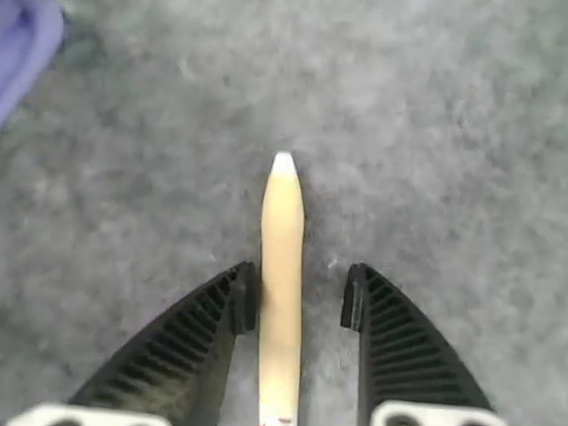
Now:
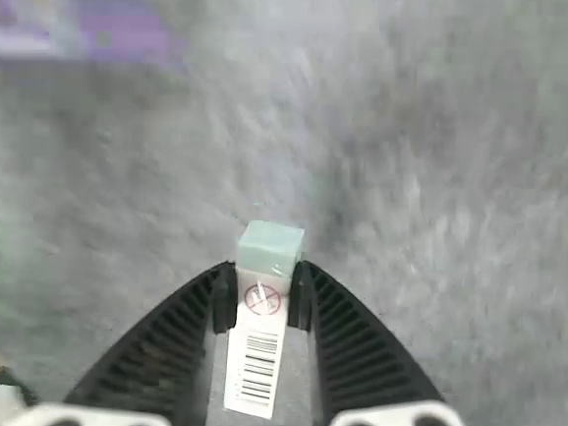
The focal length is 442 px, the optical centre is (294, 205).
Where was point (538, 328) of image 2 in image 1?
out of view
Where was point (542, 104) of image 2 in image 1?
out of view
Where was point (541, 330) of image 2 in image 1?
out of view
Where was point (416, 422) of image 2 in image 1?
on the gripper
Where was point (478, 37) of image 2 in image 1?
out of view
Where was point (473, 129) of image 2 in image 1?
out of view
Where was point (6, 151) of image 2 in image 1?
out of view
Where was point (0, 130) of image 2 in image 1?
out of view
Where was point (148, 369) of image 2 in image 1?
on the gripper
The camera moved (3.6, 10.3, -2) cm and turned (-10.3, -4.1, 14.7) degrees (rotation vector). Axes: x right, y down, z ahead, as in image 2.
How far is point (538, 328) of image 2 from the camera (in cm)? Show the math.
Match in image 1: out of view, so can't triangulate
Estimated depth: about 18.8 cm
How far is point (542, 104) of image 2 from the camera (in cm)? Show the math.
Match in image 1: out of view, so can't triangulate
Estimated depth: about 16.1 cm
